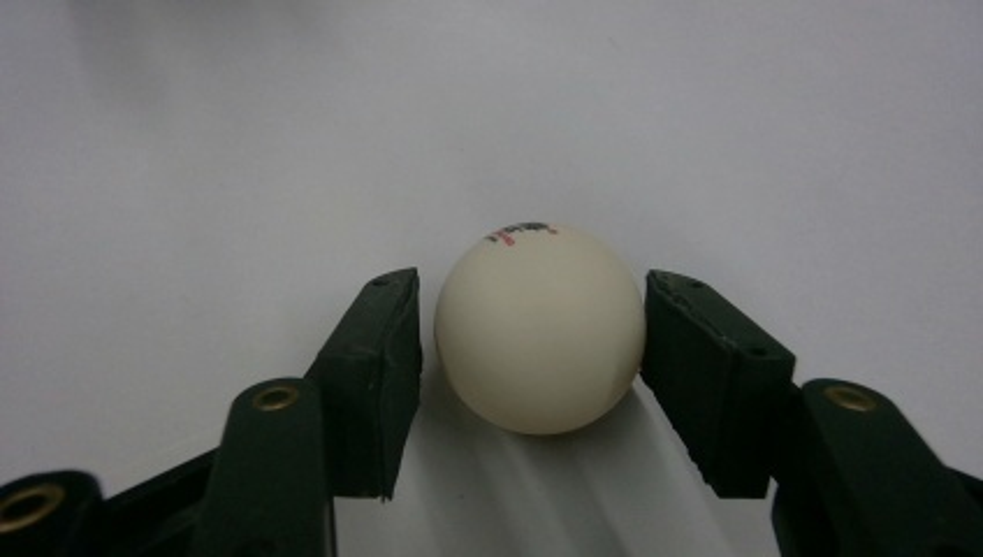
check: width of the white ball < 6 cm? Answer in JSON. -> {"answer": true}
